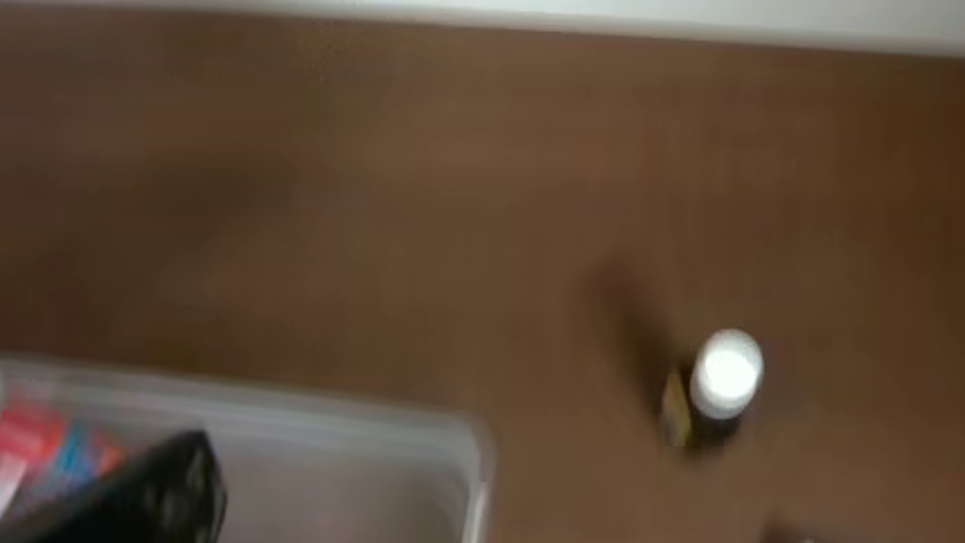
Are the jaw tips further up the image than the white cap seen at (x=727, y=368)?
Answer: No.
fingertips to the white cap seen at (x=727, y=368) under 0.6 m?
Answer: Yes.
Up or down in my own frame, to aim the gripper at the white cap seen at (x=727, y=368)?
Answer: Down.
